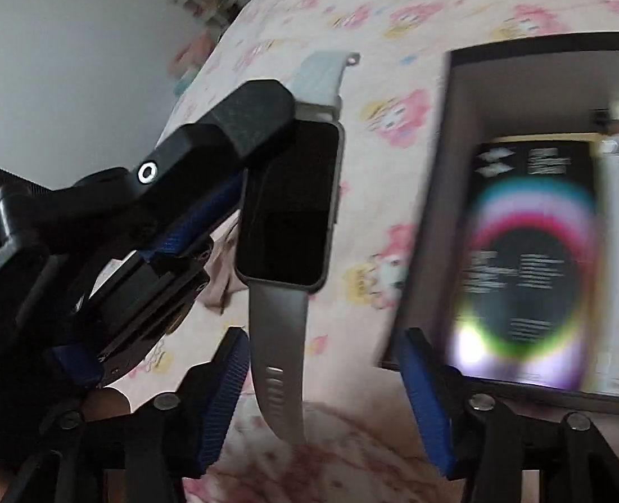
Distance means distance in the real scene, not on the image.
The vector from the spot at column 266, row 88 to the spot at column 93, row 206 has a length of 51 mm.
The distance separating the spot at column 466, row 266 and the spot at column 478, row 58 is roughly 163 mm.
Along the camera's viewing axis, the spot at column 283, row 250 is 86 mm out.
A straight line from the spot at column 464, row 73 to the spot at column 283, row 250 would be 241 mm long.
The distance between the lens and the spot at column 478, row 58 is 216 mm.
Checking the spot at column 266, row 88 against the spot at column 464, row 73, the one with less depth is the spot at column 266, row 88.
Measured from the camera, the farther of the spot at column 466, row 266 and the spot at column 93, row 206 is the spot at column 466, row 266.
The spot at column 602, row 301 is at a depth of 152 mm.
